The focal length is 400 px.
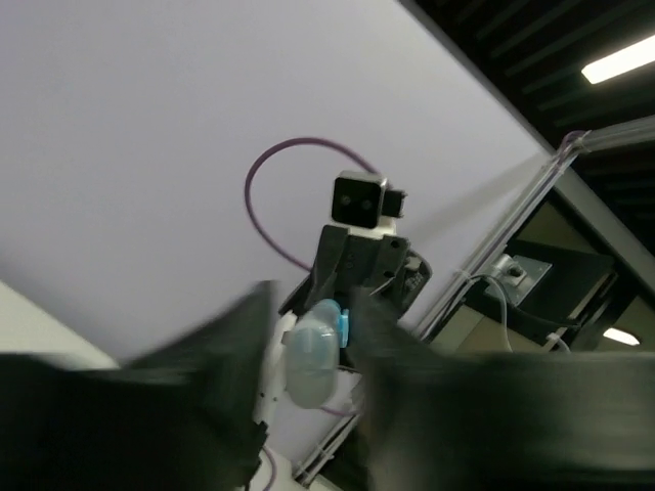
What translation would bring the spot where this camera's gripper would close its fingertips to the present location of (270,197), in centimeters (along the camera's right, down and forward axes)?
(-10.4, -11.5, 62.8)

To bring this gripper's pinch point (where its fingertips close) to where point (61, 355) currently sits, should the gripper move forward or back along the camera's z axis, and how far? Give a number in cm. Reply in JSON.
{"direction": "forward", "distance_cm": 46.4}

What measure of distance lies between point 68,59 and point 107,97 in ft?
0.288

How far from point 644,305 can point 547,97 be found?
2347 millimetres

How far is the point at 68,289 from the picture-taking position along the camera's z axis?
2.395 ft

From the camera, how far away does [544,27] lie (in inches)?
103.16

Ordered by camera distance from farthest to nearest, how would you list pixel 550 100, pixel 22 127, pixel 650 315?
pixel 650 315
pixel 550 100
pixel 22 127

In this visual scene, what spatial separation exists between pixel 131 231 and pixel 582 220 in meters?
4.100

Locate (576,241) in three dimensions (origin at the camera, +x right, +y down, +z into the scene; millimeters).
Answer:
(2472, -72, 3954)

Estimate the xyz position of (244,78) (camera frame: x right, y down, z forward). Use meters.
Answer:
(-0.155, -0.318, 0.744)

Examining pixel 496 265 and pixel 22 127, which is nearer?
pixel 22 127

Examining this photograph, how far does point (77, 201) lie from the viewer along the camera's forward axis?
72.1cm

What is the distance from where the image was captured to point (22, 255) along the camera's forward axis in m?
0.711

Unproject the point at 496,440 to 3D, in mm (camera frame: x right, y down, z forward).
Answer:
(13, 15, 31)

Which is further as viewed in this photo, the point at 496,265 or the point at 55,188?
the point at 496,265

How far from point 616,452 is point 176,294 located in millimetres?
803

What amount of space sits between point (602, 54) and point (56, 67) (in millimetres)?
2980

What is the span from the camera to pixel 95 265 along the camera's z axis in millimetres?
735

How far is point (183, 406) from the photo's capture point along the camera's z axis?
0.197 feet

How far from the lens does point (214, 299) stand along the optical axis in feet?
2.559

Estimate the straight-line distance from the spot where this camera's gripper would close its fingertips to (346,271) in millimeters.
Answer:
134

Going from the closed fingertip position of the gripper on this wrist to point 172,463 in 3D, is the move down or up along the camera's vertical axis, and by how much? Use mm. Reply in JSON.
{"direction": "down", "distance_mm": 17}

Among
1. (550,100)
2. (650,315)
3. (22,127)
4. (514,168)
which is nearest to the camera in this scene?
(22,127)

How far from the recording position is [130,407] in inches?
1.87

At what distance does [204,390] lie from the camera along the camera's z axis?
70mm

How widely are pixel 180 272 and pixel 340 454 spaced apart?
523 millimetres
